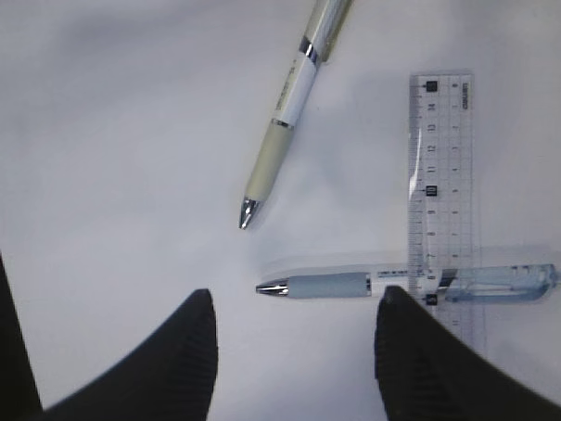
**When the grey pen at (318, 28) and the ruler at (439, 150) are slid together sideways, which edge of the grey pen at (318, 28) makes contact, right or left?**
right

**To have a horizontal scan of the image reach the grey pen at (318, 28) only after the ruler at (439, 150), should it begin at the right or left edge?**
right

